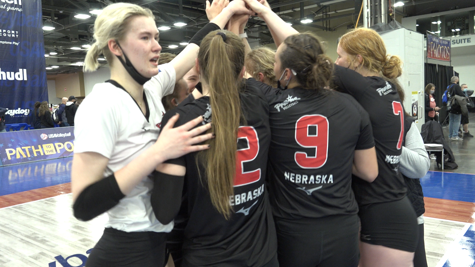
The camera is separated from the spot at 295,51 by 78.7 in.
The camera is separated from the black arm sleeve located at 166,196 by 66.0 in.
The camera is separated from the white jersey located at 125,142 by 67.6 in.
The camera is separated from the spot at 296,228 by 78.2 in.
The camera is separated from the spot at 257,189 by 73.7 in.
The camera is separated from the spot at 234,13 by 101.1 in.
